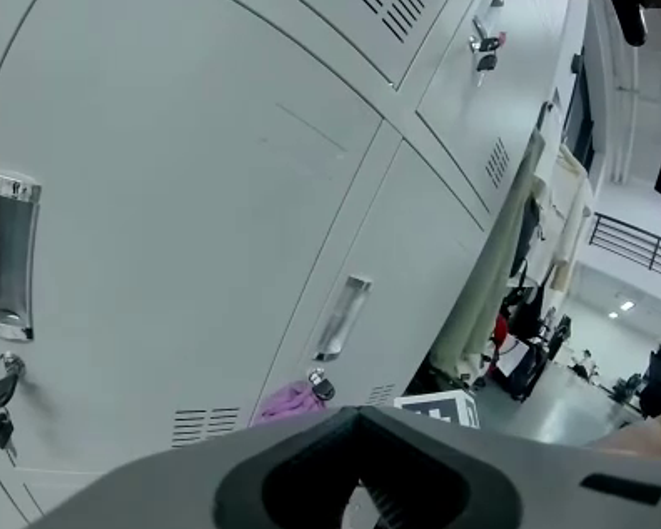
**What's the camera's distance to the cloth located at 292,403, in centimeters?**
26.3cm

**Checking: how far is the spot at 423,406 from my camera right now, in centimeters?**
19.9cm

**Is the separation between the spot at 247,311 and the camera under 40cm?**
Yes

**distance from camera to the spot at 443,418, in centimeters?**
18.6cm

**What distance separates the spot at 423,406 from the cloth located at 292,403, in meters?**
0.146m

